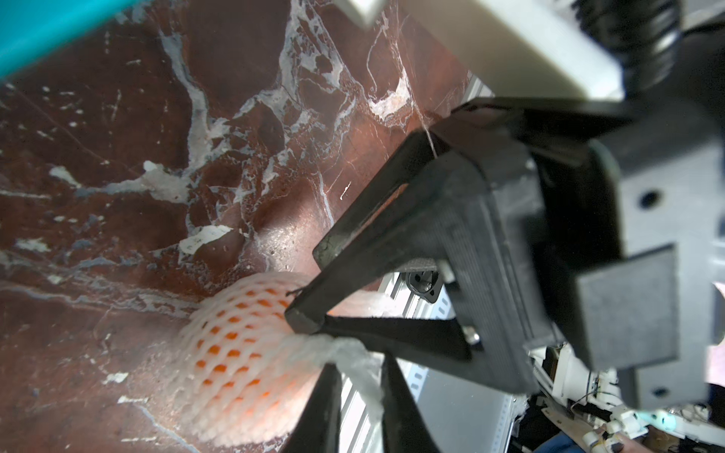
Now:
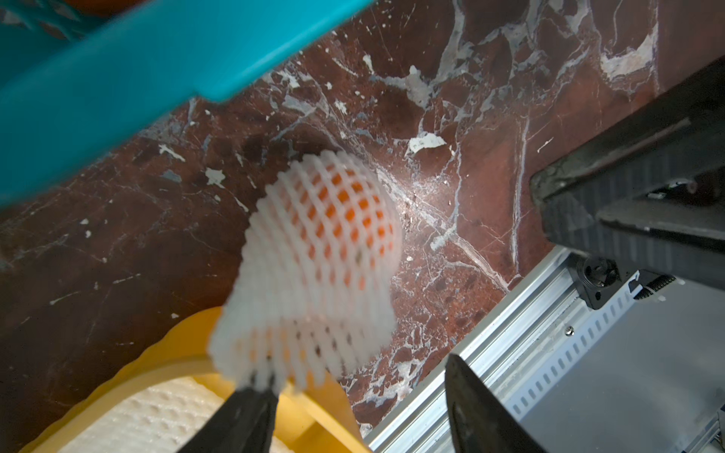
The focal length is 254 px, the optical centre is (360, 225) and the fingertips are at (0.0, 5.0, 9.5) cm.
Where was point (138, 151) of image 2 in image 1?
out of view
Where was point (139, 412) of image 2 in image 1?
out of view
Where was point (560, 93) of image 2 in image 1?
[343, 142]
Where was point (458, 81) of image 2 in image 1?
[222, 161]
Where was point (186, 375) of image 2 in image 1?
out of view
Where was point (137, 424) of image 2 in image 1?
out of view
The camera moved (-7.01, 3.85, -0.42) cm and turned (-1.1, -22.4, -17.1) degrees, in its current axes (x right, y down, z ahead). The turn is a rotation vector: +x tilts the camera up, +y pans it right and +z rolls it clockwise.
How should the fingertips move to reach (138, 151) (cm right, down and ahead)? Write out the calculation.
In image 1: out of view, so can't triangulate
Depth: about 12.9 cm
Right of the camera: about -11.3 cm
Down from the camera: about -3.5 cm
Offset = (right, down, depth) - fingertips = (-11.3, -3.5, 12.9) - (0.0, 5.0, 9.5) = (-11.3, -8.5, 3.4) cm
Between the fingers? no
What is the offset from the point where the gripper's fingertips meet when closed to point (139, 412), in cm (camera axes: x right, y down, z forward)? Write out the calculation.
In image 1: out of view, so can't triangulate
Depth: about 12.3 cm
Right of the camera: about -10.7 cm
Down from the camera: about 8.5 cm
Offset = (right, down, depth) - fingertips = (-10.7, 8.5, 12.3) - (0.0, 5.0, 9.5) = (-10.7, 3.5, 2.8) cm
Between the fingers? no
